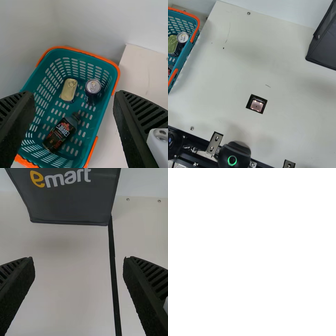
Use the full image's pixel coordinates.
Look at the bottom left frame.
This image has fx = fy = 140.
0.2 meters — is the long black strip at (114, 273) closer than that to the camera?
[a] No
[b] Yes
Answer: [a] No
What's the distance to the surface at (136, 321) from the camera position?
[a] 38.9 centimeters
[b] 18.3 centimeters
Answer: [a] 38.9 centimeters
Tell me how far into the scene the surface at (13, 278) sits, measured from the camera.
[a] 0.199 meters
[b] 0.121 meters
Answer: [b] 0.121 meters
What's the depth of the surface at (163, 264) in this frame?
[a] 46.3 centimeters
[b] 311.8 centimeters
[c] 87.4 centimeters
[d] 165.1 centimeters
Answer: [a] 46.3 centimeters
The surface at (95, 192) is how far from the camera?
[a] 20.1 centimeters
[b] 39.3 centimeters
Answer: [b] 39.3 centimeters
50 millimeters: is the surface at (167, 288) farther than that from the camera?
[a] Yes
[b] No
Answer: [a] Yes
